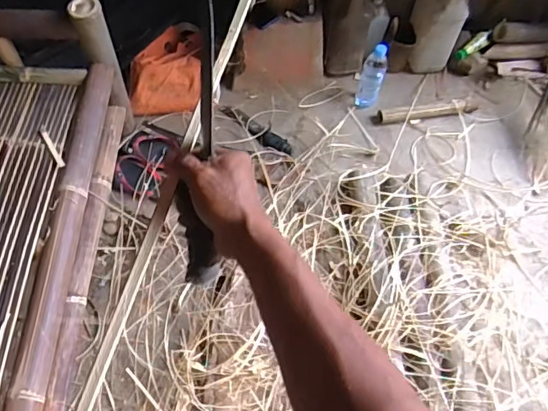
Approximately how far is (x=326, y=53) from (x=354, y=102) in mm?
172

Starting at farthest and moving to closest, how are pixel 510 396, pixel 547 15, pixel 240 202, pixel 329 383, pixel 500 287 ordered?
pixel 547 15
pixel 500 287
pixel 510 396
pixel 240 202
pixel 329 383

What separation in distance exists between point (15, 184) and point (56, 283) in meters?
0.260

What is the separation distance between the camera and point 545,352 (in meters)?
1.288

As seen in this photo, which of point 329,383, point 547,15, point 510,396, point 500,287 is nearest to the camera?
point 329,383

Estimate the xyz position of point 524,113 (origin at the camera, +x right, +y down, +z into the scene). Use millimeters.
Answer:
(751, -274, 1609)

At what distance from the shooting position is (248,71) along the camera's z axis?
154.7 centimetres

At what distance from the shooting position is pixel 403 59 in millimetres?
1635

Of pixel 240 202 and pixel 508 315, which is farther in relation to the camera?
pixel 508 315

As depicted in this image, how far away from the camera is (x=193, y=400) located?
46.70 inches

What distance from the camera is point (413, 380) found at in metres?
1.184

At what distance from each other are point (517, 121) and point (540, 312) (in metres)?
0.595

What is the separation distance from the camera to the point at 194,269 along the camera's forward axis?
0.498 metres

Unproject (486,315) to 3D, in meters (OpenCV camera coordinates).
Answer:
(0.511, 0.267, 1.260)

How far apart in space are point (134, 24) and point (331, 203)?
78.9cm

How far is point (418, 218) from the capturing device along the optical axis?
1.354 meters

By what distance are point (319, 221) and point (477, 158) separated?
0.523 meters

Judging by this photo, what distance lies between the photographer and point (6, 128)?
3.831 feet

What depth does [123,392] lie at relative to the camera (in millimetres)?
1215

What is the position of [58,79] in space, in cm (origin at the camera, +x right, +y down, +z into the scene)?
(-53.3, -31.3, 123.6)

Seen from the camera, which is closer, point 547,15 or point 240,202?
point 240,202

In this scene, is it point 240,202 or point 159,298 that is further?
point 159,298

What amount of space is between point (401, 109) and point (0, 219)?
113.1 centimetres
